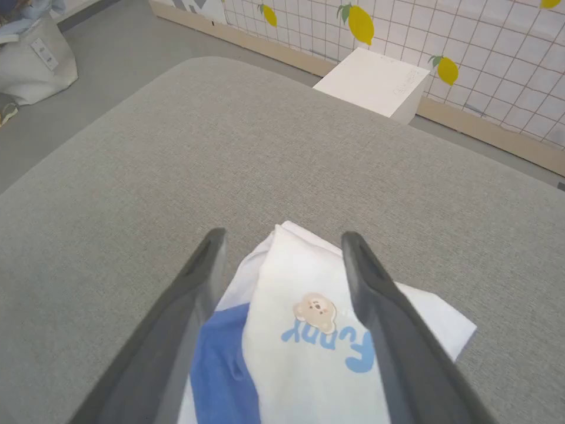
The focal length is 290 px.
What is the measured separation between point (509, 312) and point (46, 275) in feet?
1.468

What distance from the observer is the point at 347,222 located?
291 millimetres

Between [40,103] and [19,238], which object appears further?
[40,103]

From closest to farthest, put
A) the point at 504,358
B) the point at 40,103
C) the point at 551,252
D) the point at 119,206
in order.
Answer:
1. the point at 504,358
2. the point at 551,252
3. the point at 119,206
4. the point at 40,103

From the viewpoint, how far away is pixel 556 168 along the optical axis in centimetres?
72.0

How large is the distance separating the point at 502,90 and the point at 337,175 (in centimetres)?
63.2

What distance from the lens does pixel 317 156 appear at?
34.6 cm

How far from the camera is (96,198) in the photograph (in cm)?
34.8

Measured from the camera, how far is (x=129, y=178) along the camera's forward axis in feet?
1.178

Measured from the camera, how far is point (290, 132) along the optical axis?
0.374 m

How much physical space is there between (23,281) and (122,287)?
13.1 centimetres

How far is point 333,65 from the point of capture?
3.132ft

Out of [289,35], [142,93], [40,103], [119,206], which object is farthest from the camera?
[40,103]

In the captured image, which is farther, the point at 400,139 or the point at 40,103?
the point at 40,103

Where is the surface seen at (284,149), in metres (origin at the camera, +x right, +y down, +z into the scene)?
(0.003, -0.077, 0.357)

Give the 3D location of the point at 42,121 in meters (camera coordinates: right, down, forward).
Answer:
(-0.954, -0.363, 1.104)

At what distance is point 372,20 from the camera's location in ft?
2.522

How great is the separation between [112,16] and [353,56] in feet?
4.866

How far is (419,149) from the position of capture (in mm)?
349

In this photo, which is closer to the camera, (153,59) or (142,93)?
(142,93)

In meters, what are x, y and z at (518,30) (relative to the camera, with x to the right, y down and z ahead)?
(0.485, -0.374, 0.585)

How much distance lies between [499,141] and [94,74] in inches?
60.88

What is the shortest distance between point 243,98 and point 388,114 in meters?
0.409
